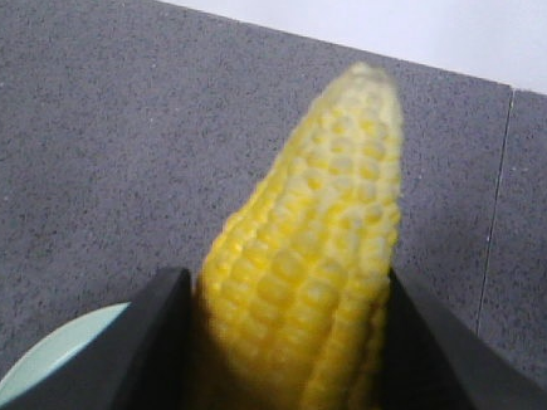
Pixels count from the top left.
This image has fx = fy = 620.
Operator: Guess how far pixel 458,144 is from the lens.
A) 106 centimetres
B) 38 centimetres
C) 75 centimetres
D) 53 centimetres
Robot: D) 53 centimetres
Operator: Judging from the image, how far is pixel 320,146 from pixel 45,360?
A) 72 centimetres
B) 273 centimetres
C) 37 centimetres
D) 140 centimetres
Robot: C) 37 centimetres
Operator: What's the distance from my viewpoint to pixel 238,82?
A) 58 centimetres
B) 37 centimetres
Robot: A) 58 centimetres
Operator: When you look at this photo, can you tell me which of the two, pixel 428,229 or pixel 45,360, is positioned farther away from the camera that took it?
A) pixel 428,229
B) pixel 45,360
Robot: A) pixel 428,229
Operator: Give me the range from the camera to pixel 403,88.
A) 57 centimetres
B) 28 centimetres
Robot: A) 57 centimetres
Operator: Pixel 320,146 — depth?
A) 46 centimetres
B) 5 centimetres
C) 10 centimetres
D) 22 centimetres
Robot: C) 10 centimetres
